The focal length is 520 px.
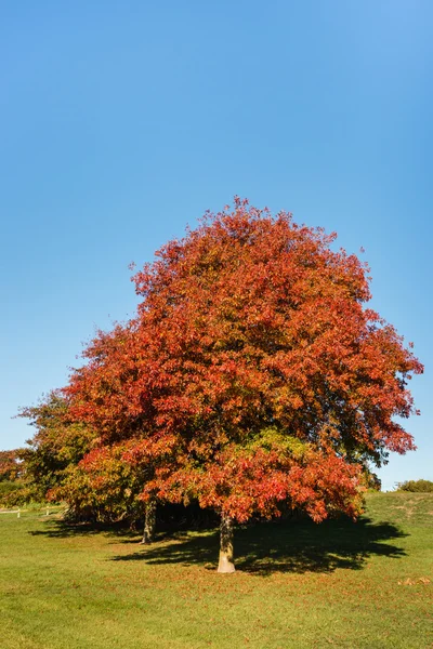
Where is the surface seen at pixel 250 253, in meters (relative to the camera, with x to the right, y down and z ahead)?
(1.47, -3.06, 22.36)

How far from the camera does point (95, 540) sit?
1307 inches

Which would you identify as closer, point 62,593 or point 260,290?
point 62,593

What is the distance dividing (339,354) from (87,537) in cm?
2526

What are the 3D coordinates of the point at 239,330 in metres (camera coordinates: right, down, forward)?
(0.87, 0.22, 19.45)

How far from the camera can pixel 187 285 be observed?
70.9ft

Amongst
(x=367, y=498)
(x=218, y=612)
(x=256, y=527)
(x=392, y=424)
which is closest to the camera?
(x=218, y=612)

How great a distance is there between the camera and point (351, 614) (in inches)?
551

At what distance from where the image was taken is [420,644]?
37.5ft

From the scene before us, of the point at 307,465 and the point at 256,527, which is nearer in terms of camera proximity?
the point at 307,465

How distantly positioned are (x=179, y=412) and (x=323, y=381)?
17.8 feet

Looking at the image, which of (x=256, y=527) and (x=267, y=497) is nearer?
(x=267, y=497)

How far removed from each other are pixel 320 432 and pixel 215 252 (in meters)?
8.74

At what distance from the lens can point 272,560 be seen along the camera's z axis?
77.4ft

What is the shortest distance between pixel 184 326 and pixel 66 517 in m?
31.6

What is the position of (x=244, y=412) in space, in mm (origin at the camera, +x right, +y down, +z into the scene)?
(1003, 3207, 18844)

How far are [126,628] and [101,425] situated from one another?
10163 mm

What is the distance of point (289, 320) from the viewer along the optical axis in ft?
64.3

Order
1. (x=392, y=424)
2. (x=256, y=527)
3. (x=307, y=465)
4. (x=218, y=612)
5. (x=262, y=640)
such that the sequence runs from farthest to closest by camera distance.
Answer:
1. (x=256, y=527)
2. (x=392, y=424)
3. (x=307, y=465)
4. (x=218, y=612)
5. (x=262, y=640)

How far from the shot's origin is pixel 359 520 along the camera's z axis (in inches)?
1511

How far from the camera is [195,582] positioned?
60.2ft

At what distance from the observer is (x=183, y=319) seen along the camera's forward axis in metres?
18.8

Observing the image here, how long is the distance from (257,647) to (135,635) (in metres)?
2.78
